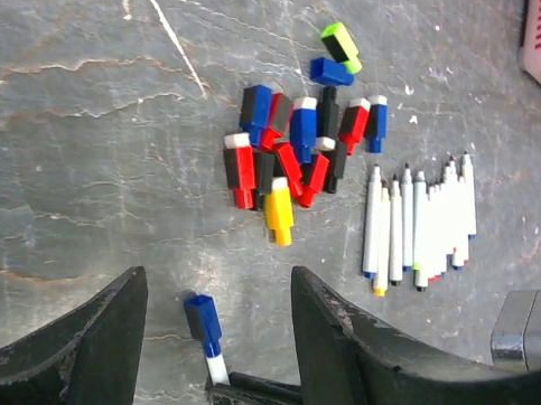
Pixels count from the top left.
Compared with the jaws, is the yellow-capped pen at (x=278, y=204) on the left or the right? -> right
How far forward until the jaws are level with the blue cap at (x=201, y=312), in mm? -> 26mm along the approach axis.
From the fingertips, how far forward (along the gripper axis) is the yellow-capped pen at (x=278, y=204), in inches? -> Roughly 3.6in.
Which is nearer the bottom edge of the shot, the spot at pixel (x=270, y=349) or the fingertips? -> The spot at pixel (x=270, y=349) is closer to the bottom edge than the fingertips.
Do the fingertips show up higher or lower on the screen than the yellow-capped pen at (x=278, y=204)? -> In the photo, the fingertips appear lower than the yellow-capped pen at (x=278, y=204).
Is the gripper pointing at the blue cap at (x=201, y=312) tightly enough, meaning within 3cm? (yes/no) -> no
